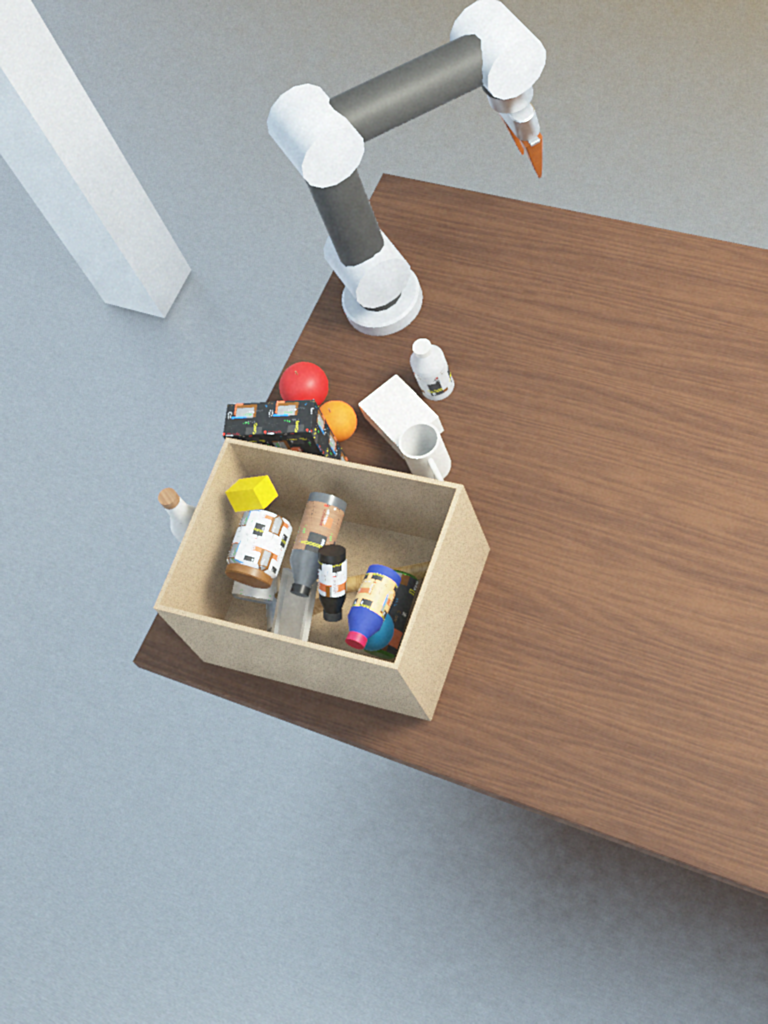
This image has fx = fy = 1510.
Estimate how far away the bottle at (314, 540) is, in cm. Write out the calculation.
True size: about 16.2 cm
Opposite edges: (298, 595), (329, 495)
Size in the image = sqrt((329 - 298)^2 + (595 - 495)^2) = 105 px
Distance from the camera = focal length * true size / size in the image = 1510 * 16.2 / 105 = 233.0 cm
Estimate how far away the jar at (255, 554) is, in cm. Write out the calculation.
True size: about 11.7 cm
Opposite edges: (246, 584), (269, 513)
Size in the image = sqrt((269 - 246)^2 + (584 - 513)^2) = 75 px
Distance from the camera = focal length * true size / size in the image = 1510 * 11.7 / 75 = 235.6 cm
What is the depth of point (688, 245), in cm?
259.7
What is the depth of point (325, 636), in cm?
242.2
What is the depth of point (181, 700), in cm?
338.4
